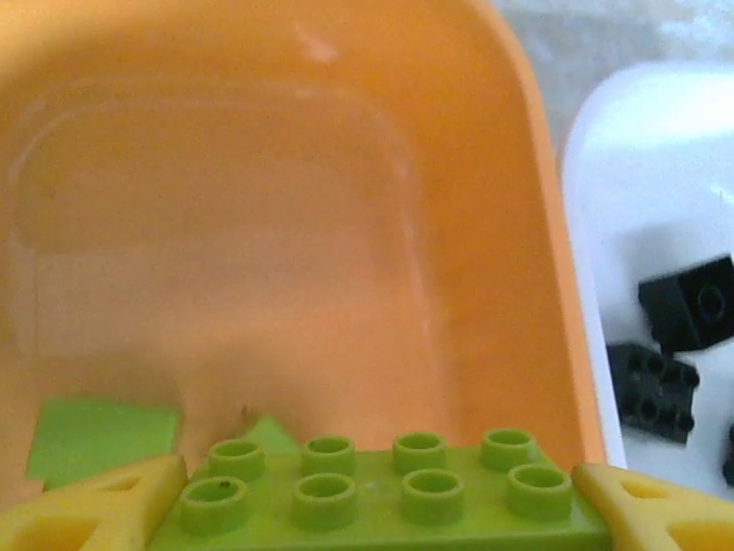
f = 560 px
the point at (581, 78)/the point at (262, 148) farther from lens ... the point at (581, 78)
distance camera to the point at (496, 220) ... 6.5 in
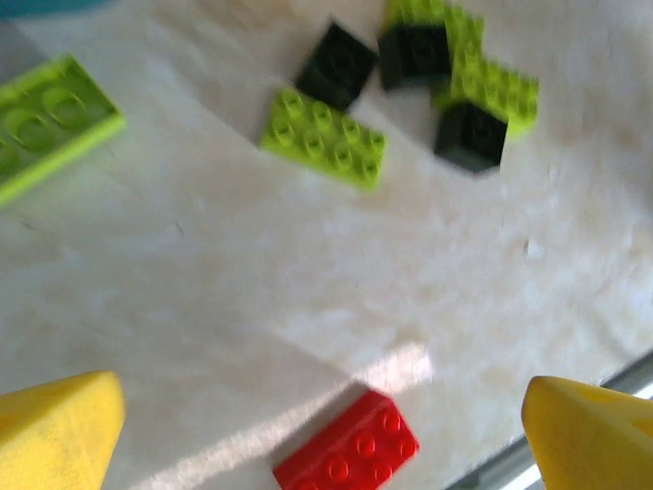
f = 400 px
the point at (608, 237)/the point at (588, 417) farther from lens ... the point at (608, 237)
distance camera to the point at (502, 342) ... 9.5 in
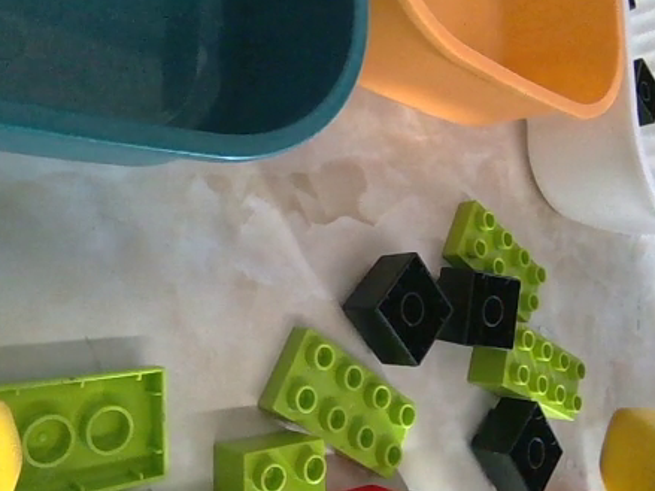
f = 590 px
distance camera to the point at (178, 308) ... 7.5 in
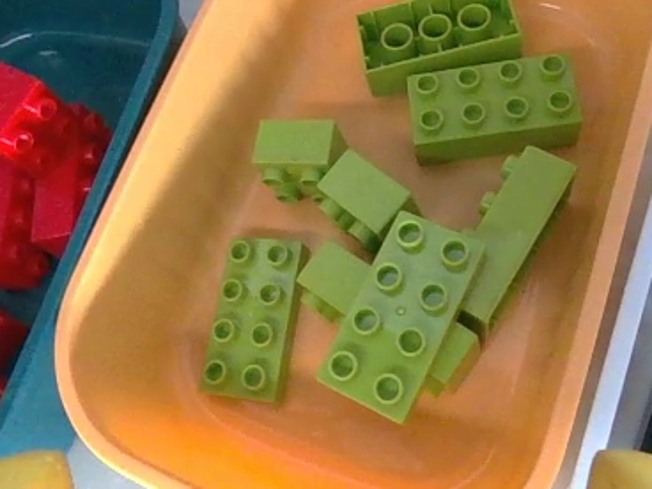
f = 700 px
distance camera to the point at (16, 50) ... 14.2 in
